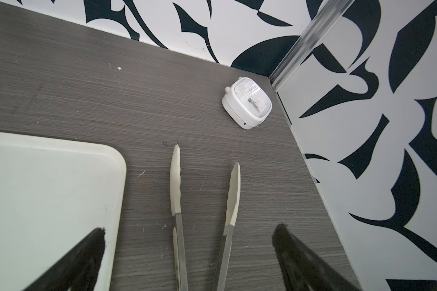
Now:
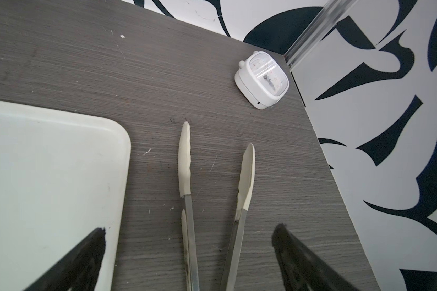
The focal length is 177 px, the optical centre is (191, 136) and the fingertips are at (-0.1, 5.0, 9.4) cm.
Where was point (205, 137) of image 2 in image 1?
[195, 157]
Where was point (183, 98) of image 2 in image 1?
[175, 122]
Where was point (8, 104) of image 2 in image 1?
[15, 136]
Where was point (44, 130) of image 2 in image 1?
[47, 157]
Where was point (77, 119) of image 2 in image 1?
[77, 146]
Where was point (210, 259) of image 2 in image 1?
[200, 274]
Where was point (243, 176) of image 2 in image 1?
[231, 193]
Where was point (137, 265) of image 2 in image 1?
[132, 282]
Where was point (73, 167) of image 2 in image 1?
[73, 191]
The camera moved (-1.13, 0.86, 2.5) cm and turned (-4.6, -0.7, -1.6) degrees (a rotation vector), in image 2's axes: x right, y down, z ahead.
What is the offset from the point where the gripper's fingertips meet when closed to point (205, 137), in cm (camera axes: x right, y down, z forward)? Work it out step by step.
Match in image 1: (195, 157)
Lens distortion: small
With the camera's turn undone = (195, 157) rotated by (4.6, 0.7, 1.6) degrees = (197, 143)
Disparity in x = 197 - 205 = -8 px, too small to triangulate
Depth: about 26.6 cm
Right of the camera = (x - centre x) * depth / focal length = (205 - 191) * 26.6 / 177 = 2.1 cm
Down from the camera = (y - centre y) * depth / focal length = (137 - 136) * 26.6 / 177 = 0.2 cm
Offset = (right, down, depth) - fingertips = (2.1, 0.2, 26.6) - (-0.1, 5.0, 9.4) = (2.2, -4.8, 17.2) cm
If I closed now, would that point be between the fingertips? no
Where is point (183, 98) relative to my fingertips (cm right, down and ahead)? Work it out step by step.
Match in image 1: (175, 122)
Lens distortion: small
With the camera's turn undone = (175, 122) rotated by (4.6, 0.7, 1.6) degrees = (178, 107)
Disparity in y = 107 - 98 = 9 px, too small to triangulate
Depth: about 28.9 cm
Right of the camera: about -1.3 cm
Down from the camera: about -5.8 cm
Offset = (right, down, depth) - fingertips = (-1.3, -5.8, 28.9) - (-0.1, 5.0, 9.4) = (-1.2, -10.8, 19.5) cm
If I closed now, would that point be between the fingertips? no
